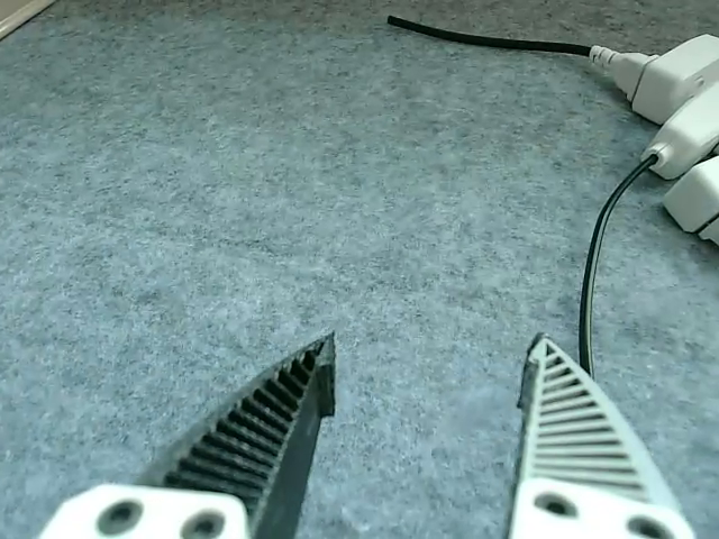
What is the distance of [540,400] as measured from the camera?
0.10 m

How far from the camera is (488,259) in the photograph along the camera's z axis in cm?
22.3

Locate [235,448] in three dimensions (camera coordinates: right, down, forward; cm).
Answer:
(-2.2, 3.1, 8.9)

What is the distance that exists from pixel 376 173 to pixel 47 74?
22.7 cm

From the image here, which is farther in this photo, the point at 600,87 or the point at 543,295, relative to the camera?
the point at 600,87

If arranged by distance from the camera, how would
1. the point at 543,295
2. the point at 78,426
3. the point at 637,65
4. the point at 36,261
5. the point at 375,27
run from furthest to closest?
1. the point at 375,27
2. the point at 637,65
3. the point at 36,261
4. the point at 543,295
5. the point at 78,426

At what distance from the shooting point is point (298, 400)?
0.10 meters

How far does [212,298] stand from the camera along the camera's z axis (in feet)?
0.71

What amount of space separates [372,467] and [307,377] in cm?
7.9

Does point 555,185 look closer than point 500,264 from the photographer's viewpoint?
No

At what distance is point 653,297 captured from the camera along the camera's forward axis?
209 millimetres

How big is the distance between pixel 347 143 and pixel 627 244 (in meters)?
0.14

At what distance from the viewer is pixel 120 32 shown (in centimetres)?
34.6

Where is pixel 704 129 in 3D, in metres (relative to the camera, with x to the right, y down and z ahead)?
(0.155, -0.063, 0.227)

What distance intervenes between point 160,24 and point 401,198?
0.23 metres

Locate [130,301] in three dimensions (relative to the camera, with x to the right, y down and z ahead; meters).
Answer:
(-0.098, 0.013, 0.218)

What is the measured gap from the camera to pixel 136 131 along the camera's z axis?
283 mm

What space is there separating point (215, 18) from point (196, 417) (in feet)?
0.93

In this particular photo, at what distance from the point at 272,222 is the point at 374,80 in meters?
0.12

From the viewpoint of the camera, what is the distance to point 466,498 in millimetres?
168

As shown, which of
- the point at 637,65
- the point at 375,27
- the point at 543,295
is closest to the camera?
the point at 543,295

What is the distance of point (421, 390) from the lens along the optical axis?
19.0 centimetres

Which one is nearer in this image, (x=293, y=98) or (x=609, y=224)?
(x=609, y=224)
